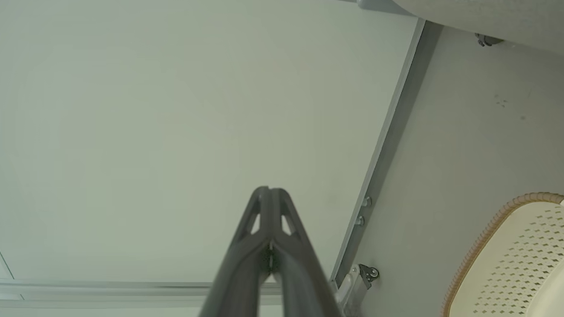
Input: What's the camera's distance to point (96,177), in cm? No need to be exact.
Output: 80 cm.
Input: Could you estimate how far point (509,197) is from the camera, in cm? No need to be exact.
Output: 55 cm.
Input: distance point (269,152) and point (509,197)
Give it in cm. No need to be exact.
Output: 53 cm.
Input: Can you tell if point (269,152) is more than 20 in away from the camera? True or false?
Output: True.
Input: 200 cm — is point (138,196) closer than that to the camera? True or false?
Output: True.
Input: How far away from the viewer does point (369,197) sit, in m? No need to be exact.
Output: 1.03 m.
